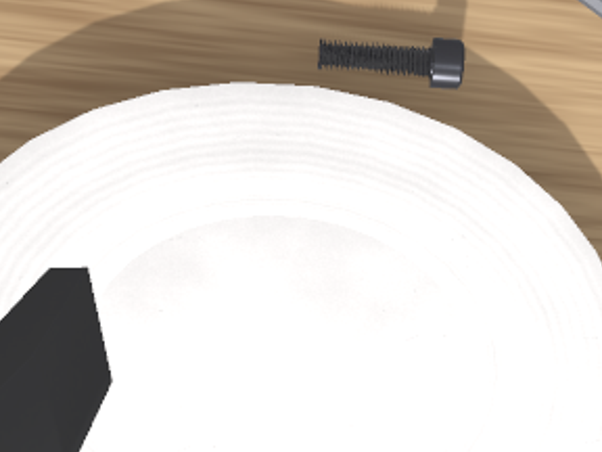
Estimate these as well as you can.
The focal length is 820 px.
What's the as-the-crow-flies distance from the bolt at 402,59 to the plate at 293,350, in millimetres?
100 millimetres.
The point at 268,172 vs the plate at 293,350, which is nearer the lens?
The point at 268,172.
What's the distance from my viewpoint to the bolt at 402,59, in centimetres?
19.4 centimetres.
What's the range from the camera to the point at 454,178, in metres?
0.205 metres.
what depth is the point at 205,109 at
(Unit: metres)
0.199 metres.
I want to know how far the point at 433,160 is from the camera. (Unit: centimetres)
20.2 centimetres.
